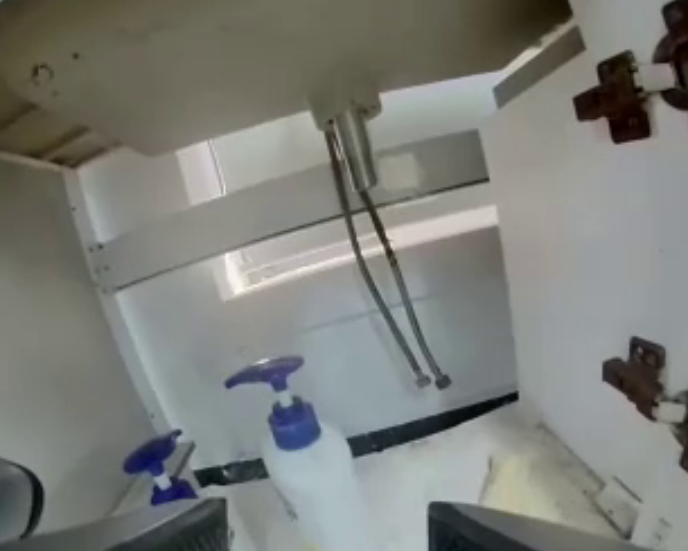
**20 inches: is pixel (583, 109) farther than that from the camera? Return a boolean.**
false

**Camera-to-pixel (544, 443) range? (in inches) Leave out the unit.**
12.1

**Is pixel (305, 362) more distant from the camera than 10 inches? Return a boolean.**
true

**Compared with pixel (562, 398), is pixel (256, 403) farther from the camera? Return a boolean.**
true

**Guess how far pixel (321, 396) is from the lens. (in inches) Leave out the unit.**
24.4

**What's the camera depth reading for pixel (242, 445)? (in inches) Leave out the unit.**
24.3

